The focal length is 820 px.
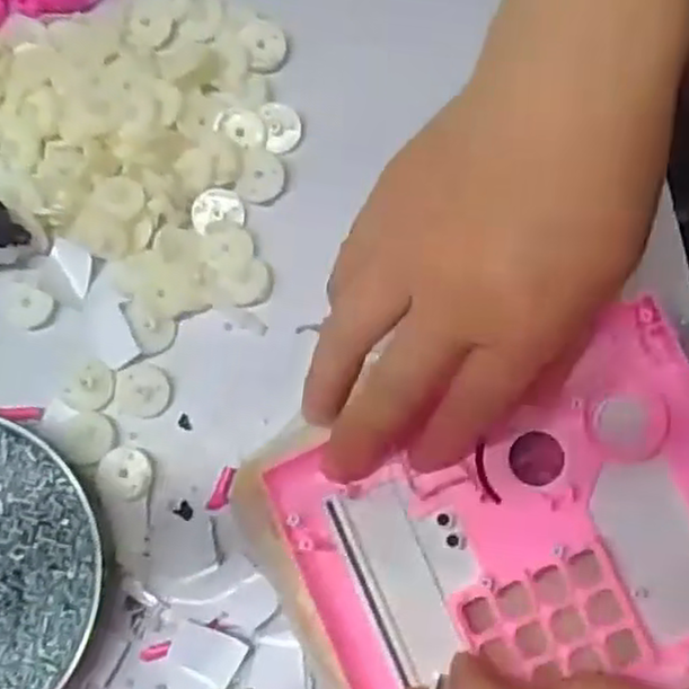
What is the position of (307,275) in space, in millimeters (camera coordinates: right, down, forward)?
(-16, -31, 377)

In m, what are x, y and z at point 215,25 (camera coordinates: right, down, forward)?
(-0.061, -0.152, 0.406)

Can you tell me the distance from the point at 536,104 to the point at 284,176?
6.59 inches

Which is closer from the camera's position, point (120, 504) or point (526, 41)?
point (526, 41)

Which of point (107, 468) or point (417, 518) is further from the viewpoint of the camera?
point (107, 468)

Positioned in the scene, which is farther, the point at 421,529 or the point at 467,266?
the point at 421,529

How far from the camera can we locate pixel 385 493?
1.030 ft

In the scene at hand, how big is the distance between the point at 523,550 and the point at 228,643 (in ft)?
0.423

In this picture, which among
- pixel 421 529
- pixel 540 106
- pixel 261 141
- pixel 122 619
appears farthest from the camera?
pixel 261 141

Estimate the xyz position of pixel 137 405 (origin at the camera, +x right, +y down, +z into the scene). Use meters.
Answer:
(-0.091, 0.027, 0.369)

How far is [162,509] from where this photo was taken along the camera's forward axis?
14.05 inches

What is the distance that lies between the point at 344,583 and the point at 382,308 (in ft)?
0.378

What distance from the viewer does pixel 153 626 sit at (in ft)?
1.133

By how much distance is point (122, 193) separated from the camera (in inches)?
14.74

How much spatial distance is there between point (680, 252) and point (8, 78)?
314 mm

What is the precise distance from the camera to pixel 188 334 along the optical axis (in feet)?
1.225

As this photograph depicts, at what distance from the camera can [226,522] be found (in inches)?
13.85

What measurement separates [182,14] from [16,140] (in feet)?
0.321

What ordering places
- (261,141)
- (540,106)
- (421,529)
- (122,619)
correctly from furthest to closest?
1. (261,141)
2. (122,619)
3. (421,529)
4. (540,106)

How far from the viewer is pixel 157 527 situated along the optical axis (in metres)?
0.355

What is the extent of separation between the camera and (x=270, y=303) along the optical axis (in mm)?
374

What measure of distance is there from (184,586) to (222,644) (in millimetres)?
29

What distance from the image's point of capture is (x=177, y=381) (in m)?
0.371
